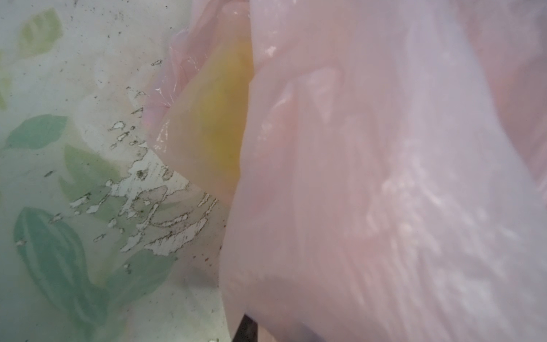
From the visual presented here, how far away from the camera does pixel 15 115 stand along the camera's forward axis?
0.131 metres

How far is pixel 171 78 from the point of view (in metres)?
0.165

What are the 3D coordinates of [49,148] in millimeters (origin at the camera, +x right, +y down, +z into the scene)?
(-120, -12, 133)

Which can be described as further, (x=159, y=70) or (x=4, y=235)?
(x=159, y=70)

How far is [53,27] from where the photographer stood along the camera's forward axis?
146mm

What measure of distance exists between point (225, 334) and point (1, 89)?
0.175 meters

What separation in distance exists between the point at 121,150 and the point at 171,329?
0.100 m

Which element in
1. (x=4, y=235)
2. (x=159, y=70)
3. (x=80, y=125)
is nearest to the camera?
(x=4, y=235)

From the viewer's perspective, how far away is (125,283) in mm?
133

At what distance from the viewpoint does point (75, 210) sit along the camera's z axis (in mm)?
132

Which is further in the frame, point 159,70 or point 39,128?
point 159,70

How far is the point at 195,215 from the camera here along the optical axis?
153mm

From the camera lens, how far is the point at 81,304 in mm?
124

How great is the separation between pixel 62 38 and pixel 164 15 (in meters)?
0.061

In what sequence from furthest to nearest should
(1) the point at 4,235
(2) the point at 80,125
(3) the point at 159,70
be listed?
(3) the point at 159,70
(2) the point at 80,125
(1) the point at 4,235

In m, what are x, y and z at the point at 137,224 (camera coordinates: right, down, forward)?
(-0.078, 0.029, 0.141)

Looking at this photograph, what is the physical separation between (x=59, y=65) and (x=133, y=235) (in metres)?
0.101

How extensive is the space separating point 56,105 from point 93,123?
0.76 inches

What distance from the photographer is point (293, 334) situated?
86 millimetres

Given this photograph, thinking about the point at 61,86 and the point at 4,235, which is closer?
the point at 4,235

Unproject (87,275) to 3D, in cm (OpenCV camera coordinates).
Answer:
(-9.7, 5.1, 12.8)

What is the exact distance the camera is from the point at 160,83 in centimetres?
16.2

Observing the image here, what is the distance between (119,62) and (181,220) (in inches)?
3.92
